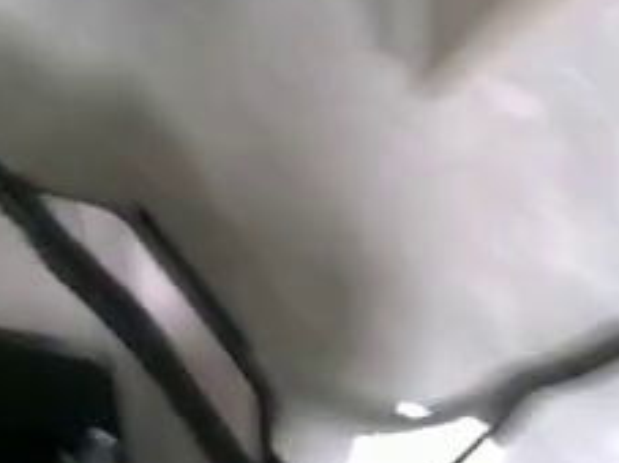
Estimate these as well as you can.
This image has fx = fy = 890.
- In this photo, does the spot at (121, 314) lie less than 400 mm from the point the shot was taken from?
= No
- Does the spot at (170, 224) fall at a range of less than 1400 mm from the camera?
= Yes
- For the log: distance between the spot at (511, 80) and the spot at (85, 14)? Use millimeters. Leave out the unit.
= 375
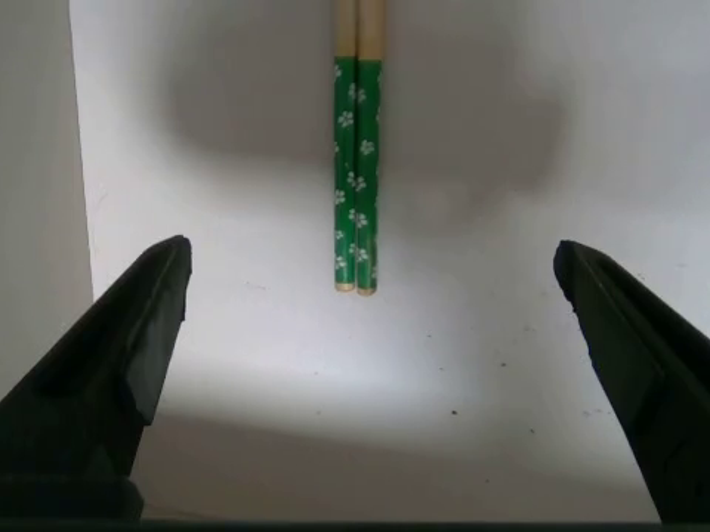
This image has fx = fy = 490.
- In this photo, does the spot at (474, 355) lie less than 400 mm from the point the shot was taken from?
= Yes
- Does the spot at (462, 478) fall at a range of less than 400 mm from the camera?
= Yes
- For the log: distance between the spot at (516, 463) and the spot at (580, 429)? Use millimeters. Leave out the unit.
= 29
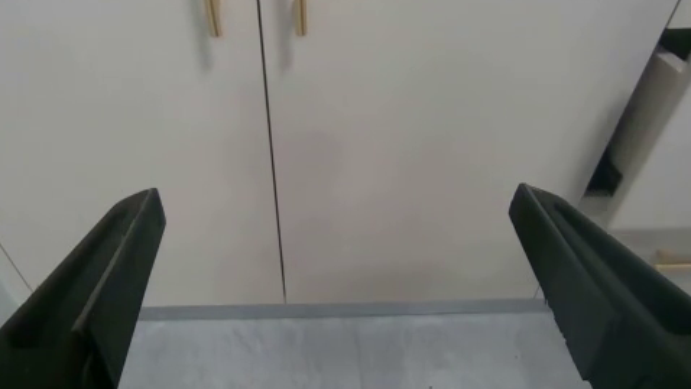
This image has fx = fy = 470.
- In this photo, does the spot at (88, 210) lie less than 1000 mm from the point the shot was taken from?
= Yes
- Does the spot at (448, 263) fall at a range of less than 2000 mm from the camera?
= Yes
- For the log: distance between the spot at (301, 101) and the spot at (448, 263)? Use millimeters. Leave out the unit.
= 346
